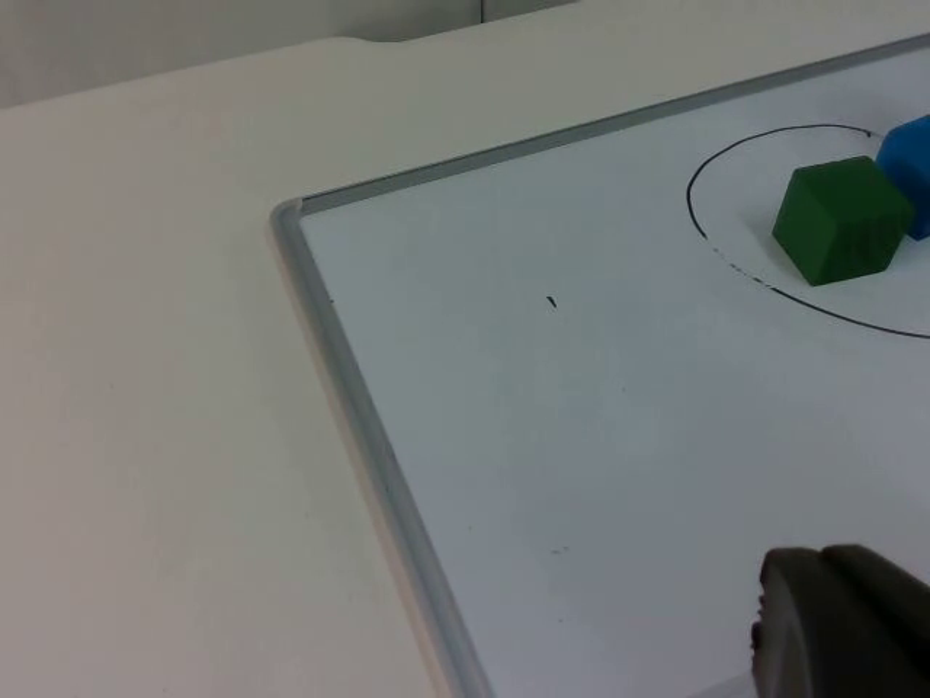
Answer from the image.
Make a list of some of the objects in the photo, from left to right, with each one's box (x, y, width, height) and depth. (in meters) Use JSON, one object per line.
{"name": "whiteboard", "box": [279, 39, 651, 659], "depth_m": 0.483}
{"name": "green cube", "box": [773, 157, 141, 128], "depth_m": 0.492}

